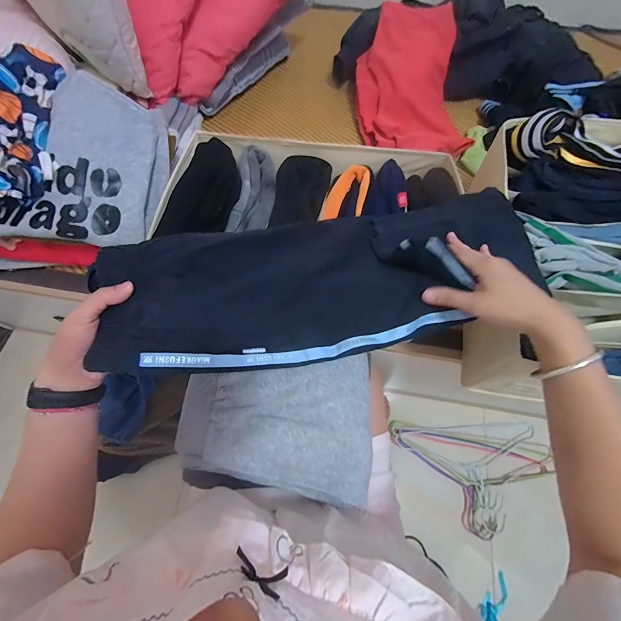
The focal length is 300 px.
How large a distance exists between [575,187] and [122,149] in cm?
69.3

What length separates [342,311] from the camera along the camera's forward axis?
0.357 metres

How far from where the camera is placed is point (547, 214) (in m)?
0.471

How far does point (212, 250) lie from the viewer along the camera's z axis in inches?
12.59

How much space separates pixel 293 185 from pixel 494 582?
921 mm

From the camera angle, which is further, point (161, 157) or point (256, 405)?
point (161, 157)

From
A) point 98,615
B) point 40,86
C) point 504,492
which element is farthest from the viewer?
point 504,492

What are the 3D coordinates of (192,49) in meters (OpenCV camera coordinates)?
(-0.245, -0.544, 0.630)

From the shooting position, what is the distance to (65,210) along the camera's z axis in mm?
448

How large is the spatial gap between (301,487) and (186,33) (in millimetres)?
842

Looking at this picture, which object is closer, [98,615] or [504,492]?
[98,615]

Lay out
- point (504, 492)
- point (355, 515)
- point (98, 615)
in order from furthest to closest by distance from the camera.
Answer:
point (504, 492), point (355, 515), point (98, 615)

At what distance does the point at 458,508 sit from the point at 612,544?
0.608 metres

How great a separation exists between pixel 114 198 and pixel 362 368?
1.470 ft

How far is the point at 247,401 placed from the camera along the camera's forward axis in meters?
0.392

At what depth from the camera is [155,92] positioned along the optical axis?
0.637 m

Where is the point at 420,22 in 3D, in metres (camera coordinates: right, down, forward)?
(0.250, -0.655, 0.690)

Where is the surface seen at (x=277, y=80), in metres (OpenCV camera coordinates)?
(-0.093, -0.657, 0.864)

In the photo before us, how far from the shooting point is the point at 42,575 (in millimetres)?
273

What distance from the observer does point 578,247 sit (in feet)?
1.363

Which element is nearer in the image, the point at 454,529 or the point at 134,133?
the point at 134,133

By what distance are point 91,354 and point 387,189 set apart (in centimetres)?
43.5

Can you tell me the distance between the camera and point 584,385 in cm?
29.2
